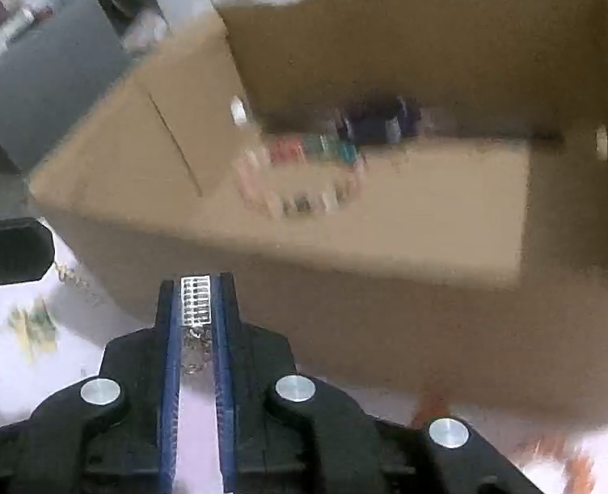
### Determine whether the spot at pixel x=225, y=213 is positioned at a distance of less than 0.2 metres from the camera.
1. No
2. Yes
1

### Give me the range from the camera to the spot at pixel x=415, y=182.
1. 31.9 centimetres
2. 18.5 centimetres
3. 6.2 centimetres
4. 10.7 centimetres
1

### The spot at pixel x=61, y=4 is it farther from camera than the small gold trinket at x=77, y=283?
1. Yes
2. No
1

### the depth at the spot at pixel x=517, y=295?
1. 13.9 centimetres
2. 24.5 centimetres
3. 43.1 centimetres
1

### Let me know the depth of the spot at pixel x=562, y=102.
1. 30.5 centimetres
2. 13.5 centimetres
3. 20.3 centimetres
1

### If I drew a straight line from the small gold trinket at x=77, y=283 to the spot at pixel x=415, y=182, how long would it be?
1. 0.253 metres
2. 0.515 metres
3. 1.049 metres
1

